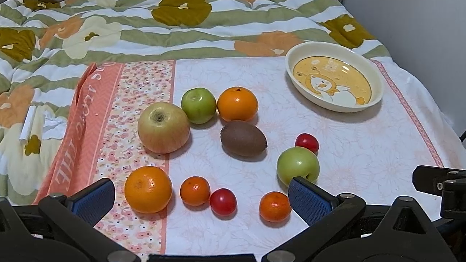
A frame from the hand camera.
<question>For the orange at x=148, y=190, is its width over 30 millimeters? Reply YES or NO.</question>
<answer>YES</answer>
<question>Using depth, how far is the orange at x=148, y=190 from the flowered green-striped duvet at x=37, y=47, in mm?</question>
<answer>about 1006 millimeters</answer>
<question>The orange at x=148, y=190 — depth, in mm?</question>
<answer>about 296 millimeters</answer>
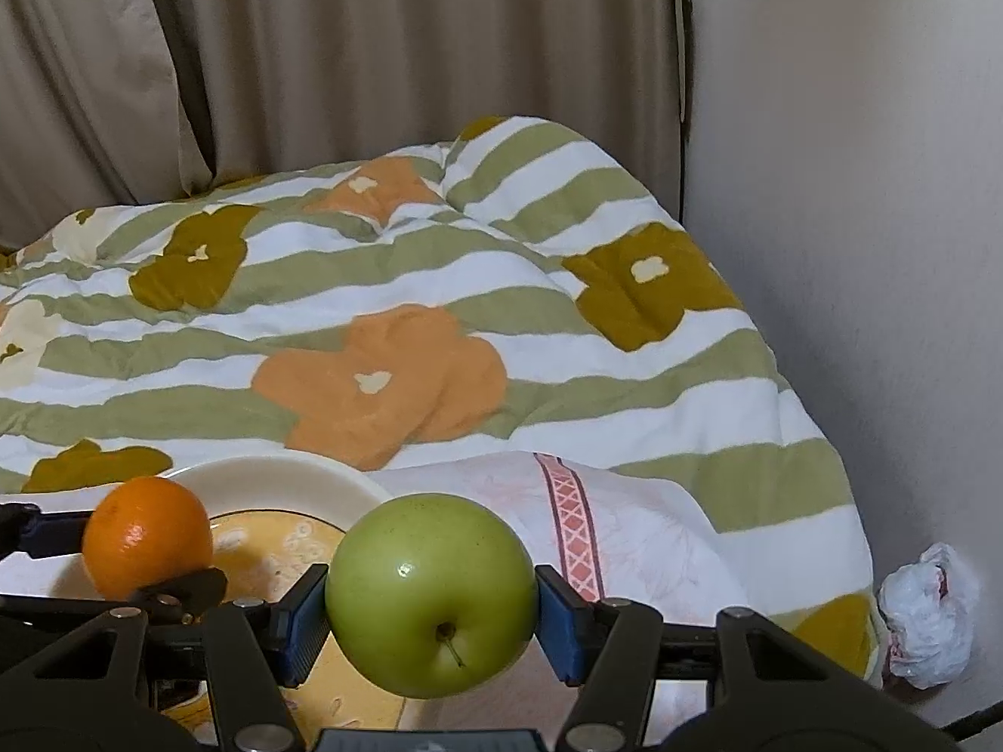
<question>For the green apple, is its width over 30 millimeters? Reply YES or NO.</question>
<answer>YES</answer>
<question>Using depth, how far is the small orange fruit at x=148, y=531 from the green apple at x=429, y=583, in mm?</question>
<answer>about 139 millimeters</answer>
<question>The small orange fruit — depth, in mm?</question>
<answer>about 199 millimeters</answer>
